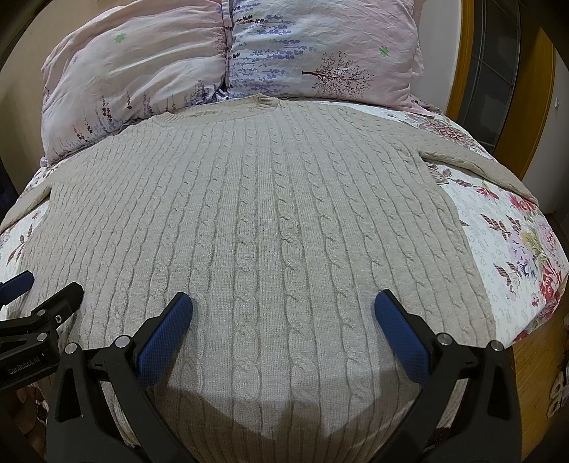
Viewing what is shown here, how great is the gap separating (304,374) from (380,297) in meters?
0.05

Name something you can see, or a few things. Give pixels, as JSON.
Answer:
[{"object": "wooden floor", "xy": [533, 374]}, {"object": "beige cable-knit sweater", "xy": [270, 220]}, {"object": "floral bedsheet", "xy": [508, 249]}]

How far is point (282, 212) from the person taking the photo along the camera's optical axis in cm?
15.0

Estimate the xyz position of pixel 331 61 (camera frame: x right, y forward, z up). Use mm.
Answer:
(89, 315, 320)

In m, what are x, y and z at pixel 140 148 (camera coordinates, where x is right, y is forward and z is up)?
(-0.198, 0.241, 0.114)

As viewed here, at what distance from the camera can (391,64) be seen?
12.06 inches

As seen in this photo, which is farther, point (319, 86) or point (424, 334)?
point (319, 86)

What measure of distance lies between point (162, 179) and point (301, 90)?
323 mm

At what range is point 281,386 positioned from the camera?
78 mm

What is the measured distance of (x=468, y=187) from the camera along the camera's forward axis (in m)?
0.18

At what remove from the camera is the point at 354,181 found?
0.17 meters

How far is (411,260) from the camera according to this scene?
0.12 m

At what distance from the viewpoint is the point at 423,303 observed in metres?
0.10

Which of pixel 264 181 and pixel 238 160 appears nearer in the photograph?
pixel 264 181

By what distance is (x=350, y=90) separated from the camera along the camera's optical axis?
1.177 feet

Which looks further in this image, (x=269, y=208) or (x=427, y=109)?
(x=427, y=109)

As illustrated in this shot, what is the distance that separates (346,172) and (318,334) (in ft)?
0.46

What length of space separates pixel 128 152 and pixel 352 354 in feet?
1.09
